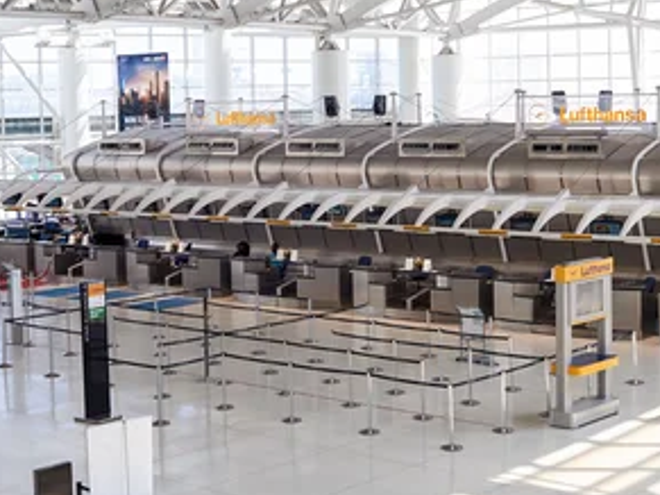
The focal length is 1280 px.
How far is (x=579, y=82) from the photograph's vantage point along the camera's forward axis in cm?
5143

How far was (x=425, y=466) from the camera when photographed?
13530mm

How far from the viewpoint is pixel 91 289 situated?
1554 centimetres

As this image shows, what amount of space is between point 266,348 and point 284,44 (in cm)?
3754

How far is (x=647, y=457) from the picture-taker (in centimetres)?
1374

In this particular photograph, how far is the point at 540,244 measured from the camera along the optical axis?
24.2m

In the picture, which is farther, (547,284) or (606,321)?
(547,284)

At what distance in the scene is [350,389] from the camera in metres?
17.0

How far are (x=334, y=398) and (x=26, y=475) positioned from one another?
4.68 metres

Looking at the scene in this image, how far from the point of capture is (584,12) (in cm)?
4760

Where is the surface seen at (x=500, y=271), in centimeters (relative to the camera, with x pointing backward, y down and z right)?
(-2447, 44, 323)

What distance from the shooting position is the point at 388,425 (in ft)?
50.3

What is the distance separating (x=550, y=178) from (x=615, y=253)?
1.99 meters

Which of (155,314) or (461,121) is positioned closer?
(155,314)

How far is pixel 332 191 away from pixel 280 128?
206 inches

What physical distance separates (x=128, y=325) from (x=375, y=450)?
10.1 m

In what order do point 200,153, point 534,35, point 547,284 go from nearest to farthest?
point 547,284
point 200,153
point 534,35

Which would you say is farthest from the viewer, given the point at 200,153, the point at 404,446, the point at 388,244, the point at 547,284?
the point at 200,153

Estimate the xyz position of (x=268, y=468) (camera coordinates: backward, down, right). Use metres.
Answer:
(-13.59, 2.32, -0.65)

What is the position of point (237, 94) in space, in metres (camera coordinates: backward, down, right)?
(-55.02, -6.63, -4.03)

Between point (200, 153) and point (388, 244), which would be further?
point (200, 153)

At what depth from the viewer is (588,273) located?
15.6m

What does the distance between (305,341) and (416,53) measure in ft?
99.9
